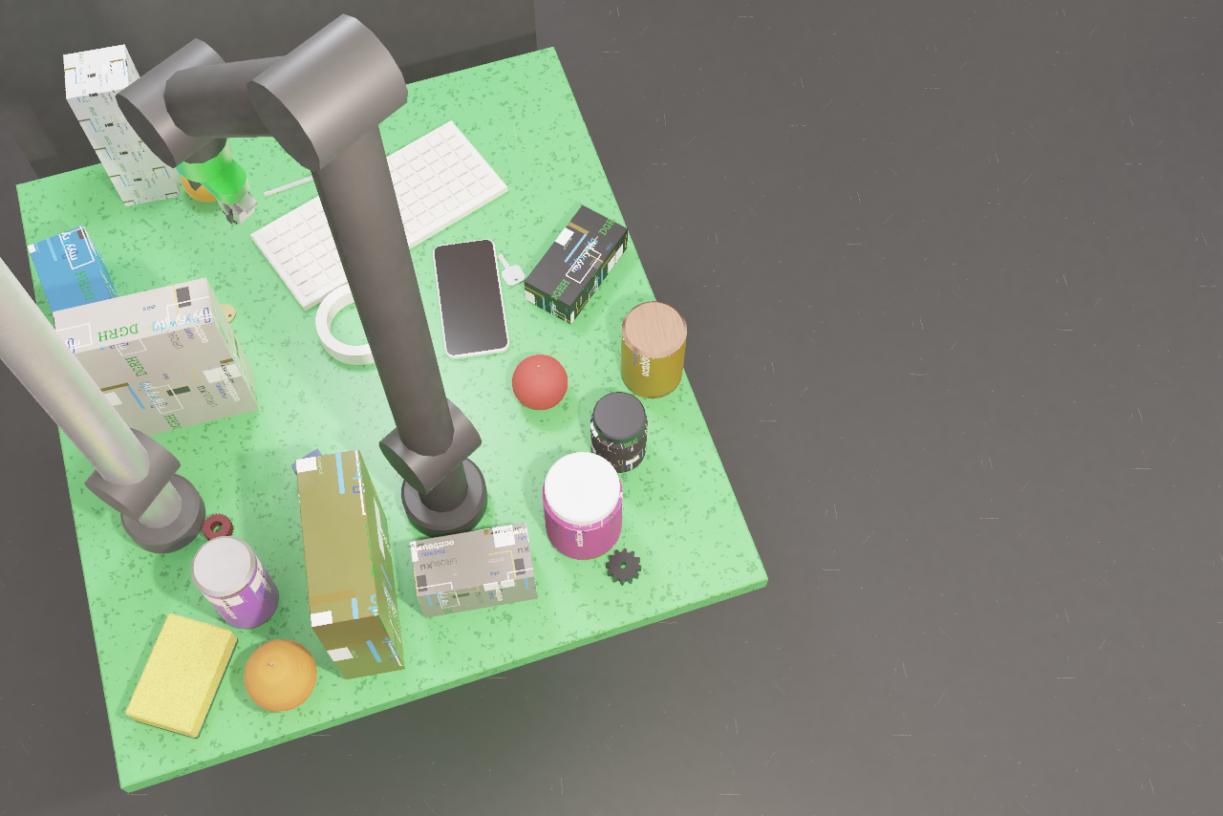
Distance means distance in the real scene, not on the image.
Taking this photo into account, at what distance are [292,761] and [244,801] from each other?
9.1cm

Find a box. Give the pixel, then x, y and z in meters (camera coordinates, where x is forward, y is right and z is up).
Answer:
(349,565), at (1.331, -0.255, -0.153)

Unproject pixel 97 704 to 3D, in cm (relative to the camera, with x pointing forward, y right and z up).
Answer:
(214.5, -80.4, -46.4)

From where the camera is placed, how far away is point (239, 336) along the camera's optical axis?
1664 millimetres

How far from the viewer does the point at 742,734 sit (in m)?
2.13

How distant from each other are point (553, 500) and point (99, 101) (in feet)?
2.30

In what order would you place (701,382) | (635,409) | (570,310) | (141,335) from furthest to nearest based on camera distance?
(701,382), (570,310), (635,409), (141,335)

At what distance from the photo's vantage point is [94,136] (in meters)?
1.62

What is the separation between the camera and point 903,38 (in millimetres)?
2738

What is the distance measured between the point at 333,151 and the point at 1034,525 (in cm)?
167.3

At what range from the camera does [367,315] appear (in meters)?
1.15

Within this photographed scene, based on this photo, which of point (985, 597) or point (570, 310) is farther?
point (985, 597)

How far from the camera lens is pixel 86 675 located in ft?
7.11

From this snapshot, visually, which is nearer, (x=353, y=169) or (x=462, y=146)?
(x=353, y=169)

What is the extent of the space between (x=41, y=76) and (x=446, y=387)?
70.6cm

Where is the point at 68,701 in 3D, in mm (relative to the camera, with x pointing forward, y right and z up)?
(2147, -851, -460)

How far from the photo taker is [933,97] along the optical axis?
2.67 meters

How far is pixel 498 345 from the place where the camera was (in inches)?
64.99
